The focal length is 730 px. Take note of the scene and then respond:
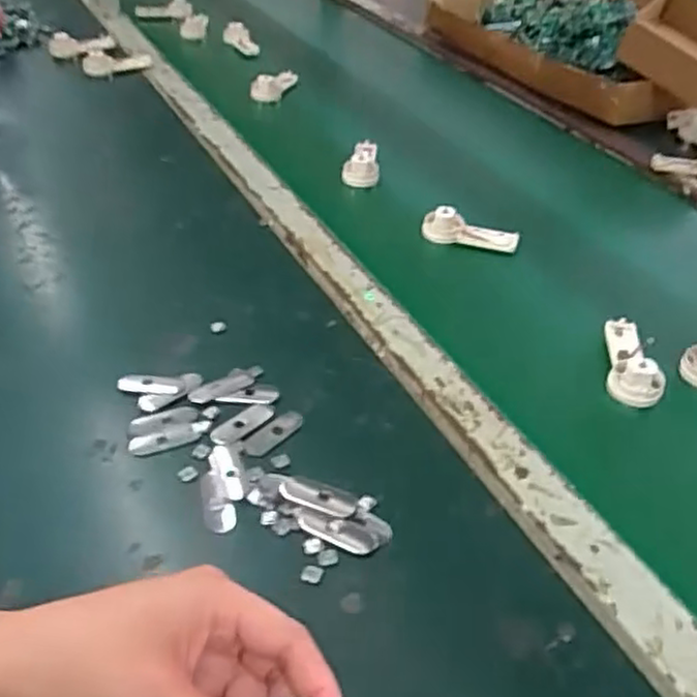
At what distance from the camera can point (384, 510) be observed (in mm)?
476

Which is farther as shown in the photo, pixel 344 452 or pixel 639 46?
pixel 639 46

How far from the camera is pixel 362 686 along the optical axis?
1.275 feet

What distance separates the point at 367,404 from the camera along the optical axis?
551mm

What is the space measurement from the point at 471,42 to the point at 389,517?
857 millimetres

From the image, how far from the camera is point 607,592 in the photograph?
1.407 ft

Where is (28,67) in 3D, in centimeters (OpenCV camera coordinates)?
(-45.7, -40.1, 104.5)

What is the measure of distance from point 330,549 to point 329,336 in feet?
0.674

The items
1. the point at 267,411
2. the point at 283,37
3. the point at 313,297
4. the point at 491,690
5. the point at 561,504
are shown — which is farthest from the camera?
the point at 283,37

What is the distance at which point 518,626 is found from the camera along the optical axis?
41.4cm

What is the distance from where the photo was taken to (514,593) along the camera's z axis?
0.428 m

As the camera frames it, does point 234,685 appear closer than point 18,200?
Yes

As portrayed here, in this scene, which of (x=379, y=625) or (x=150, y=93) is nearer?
(x=379, y=625)

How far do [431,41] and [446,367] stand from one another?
2.551 feet

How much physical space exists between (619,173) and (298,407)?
1.740ft

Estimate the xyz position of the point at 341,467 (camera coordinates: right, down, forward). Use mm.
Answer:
(-5, 81, 498)

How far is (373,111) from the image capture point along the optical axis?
1071 mm

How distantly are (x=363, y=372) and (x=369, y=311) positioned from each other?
0.232 ft

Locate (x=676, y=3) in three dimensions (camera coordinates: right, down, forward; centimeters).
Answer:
(43.2, -45.4, 96.2)

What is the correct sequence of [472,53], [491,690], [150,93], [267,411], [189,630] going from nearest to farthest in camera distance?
1. [189,630]
2. [491,690]
3. [267,411]
4. [150,93]
5. [472,53]

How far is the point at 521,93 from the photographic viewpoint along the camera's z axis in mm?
1002

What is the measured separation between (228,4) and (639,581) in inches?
47.56

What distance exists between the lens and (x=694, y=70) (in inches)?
34.58
